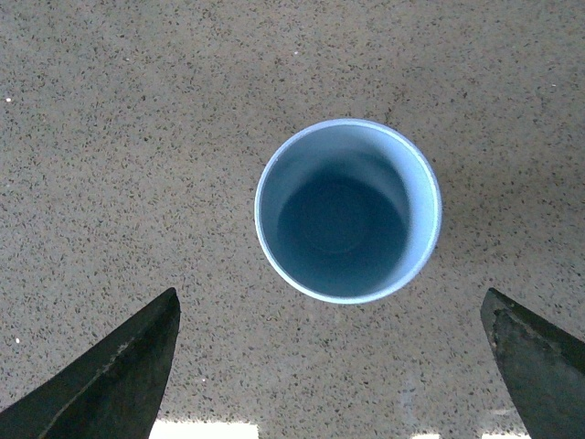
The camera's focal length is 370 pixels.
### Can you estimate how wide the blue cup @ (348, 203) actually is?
Roughly 7.5 centimetres.

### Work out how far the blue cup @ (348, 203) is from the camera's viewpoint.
The depth is 25.3 centimetres.

